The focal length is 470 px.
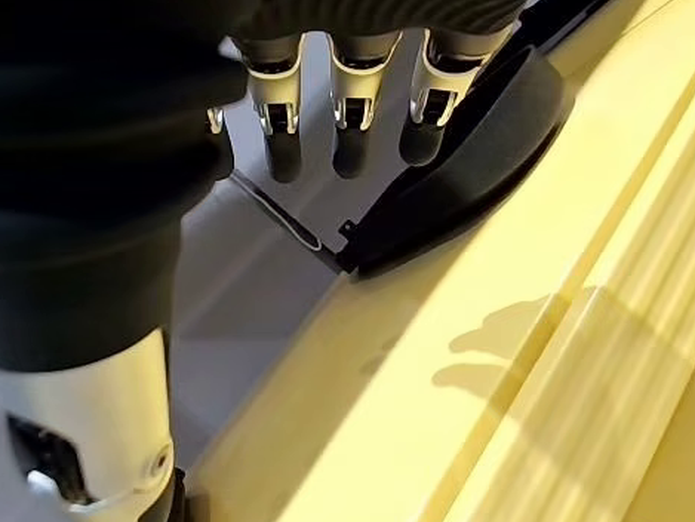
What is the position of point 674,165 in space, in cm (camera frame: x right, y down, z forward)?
(12.7, -3.7, 18.9)

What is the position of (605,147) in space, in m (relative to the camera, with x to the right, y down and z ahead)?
(0.125, -0.055, 0.233)

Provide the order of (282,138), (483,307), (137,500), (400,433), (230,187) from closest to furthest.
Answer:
1. (137,500)
2. (282,138)
3. (400,433)
4. (483,307)
5. (230,187)

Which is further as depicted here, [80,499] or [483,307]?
[483,307]

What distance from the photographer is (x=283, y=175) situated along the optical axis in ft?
0.591

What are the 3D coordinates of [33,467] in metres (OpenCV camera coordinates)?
(-0.050, 0.033, 0.073)

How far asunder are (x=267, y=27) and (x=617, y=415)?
0.537 feet

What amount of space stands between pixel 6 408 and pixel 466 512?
12.6 cm

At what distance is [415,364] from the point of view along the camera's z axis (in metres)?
0.227

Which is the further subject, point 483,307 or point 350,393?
point 350,393

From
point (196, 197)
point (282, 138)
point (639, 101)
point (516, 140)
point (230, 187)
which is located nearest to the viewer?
point (196, 197)

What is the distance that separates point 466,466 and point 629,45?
300mm

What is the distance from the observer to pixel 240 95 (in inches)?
2.48

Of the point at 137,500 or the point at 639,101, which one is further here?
the point at 639,101

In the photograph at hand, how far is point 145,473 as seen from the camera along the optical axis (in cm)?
8.1

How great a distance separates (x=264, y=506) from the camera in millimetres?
254

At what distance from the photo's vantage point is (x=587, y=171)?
23.1cm

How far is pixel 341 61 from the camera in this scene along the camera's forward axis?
0.147 m

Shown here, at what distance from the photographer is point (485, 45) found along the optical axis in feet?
0.386

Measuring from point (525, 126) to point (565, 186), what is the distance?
0.055 metres

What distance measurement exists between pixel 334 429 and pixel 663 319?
15.7cm

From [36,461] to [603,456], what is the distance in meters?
0.164

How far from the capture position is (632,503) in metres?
0.165
